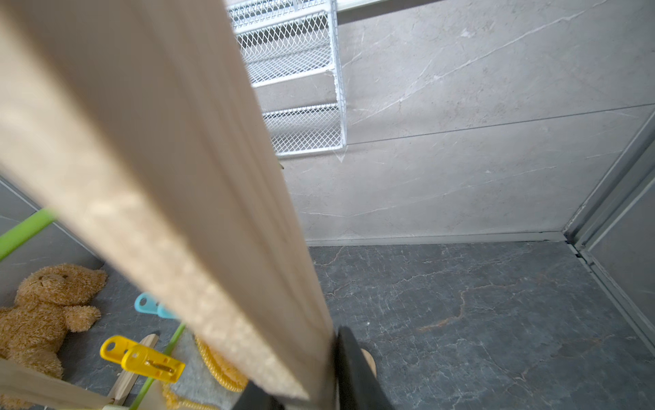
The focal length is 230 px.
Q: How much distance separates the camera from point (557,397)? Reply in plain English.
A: Point (557,397) has a depth from the camera of 30.2 cm.
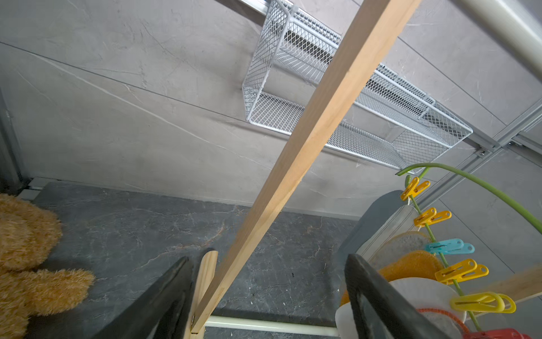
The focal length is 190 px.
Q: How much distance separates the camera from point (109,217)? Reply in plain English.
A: Point (109,217) has a depth from the camera of 36.8 cm.
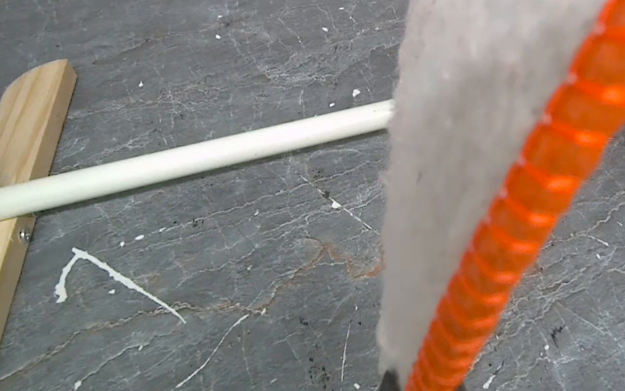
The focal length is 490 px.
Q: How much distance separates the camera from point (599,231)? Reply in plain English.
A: Point (599,231) has a depth from the camera of 20.4 cm.
